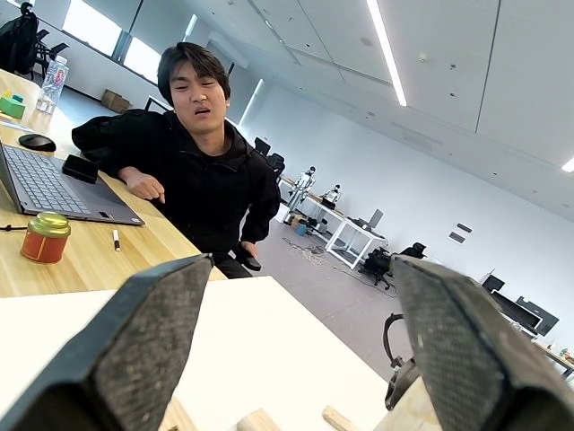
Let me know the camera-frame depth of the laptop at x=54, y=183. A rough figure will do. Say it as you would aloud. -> Twenty-five inches
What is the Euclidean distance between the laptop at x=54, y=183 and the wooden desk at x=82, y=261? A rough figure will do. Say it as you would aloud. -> Eleven inches
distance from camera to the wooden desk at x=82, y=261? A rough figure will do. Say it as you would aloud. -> Nineteen inches
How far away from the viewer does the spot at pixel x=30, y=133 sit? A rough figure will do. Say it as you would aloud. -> Thirty-two inches
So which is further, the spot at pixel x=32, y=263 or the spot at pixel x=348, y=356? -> The spot at pixel x=348, y=356
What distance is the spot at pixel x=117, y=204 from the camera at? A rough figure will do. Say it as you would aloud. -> Twenty-eight inches
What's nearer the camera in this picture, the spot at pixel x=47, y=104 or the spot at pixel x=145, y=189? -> The spot at pixel x=145, y=189
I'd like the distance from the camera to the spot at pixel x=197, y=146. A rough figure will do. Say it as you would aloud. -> Thirty-five inches
